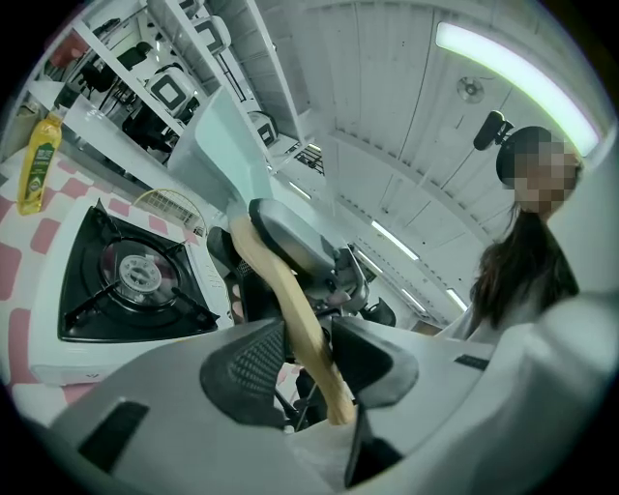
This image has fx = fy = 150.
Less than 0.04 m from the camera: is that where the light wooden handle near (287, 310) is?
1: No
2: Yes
1
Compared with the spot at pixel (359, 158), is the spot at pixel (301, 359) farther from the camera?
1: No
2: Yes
1
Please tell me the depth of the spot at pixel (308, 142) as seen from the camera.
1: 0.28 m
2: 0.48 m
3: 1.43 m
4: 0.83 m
3
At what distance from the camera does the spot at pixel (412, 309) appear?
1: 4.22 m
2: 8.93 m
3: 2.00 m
1
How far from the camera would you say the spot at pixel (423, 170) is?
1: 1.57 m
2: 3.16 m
1
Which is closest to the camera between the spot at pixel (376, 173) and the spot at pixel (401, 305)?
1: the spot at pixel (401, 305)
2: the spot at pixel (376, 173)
2
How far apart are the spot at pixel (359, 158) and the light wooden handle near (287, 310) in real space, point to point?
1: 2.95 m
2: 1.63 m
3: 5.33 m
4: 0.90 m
1
